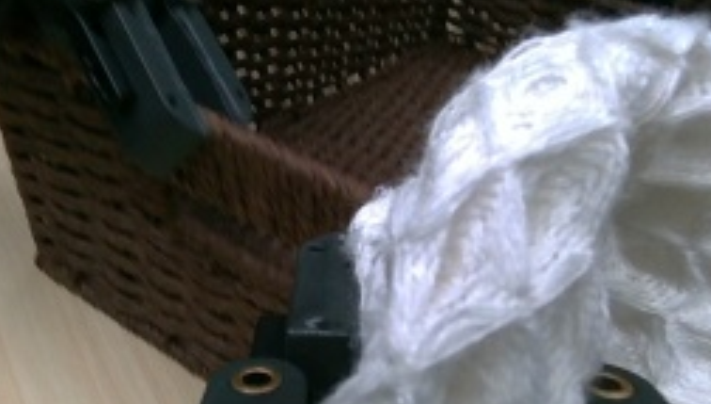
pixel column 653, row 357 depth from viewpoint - 3.7 inches.
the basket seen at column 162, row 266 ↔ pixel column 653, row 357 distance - 6.5 inches.
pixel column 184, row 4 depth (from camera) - 7.0 inches.
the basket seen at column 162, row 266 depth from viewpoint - 8.5 inches.
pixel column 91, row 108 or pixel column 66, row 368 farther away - Pixel column 66, row 368.
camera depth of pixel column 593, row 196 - 2.6 inches.
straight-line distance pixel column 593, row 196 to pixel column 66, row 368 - 8.9 inches.
